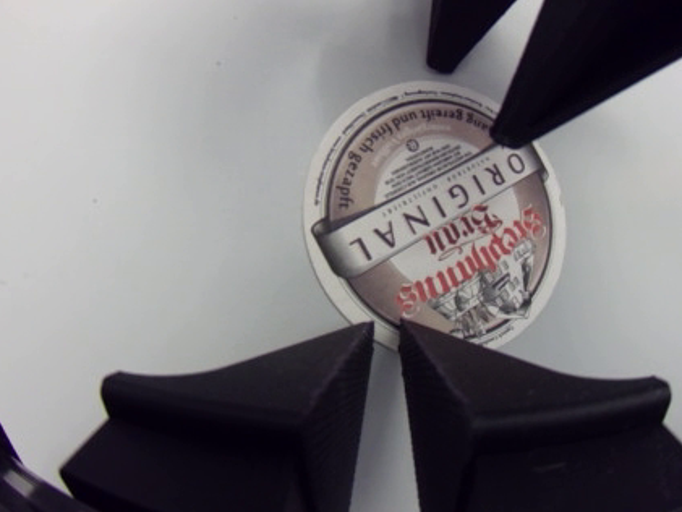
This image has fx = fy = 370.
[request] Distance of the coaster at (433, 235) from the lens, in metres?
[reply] Its depth is about 0.122 metres.
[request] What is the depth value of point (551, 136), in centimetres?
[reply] About 13.2 centimetres from the camera.
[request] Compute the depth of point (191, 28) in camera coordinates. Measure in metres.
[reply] Point (191, 28) sits about 0.120 metres away.
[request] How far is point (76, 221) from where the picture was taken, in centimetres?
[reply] Estimated at 11.0 centimetres.
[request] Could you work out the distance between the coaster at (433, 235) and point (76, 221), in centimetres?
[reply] Looks like 13.0 centimetres.
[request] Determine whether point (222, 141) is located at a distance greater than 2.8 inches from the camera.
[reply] yep
